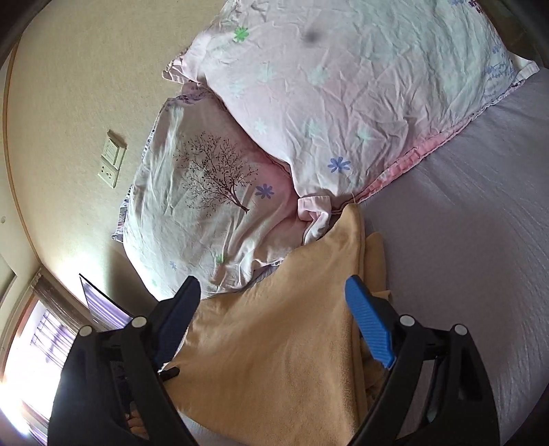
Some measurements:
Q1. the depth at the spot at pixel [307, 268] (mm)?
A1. 231 mm

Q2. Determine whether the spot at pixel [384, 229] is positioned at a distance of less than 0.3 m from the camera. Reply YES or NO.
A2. YES

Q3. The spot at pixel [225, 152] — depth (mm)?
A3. 281 mm

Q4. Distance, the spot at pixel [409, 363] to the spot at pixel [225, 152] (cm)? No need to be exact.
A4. 30 cm

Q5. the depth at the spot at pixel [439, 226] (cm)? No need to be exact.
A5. 14 cm

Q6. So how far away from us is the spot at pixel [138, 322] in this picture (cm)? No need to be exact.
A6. 7 cm

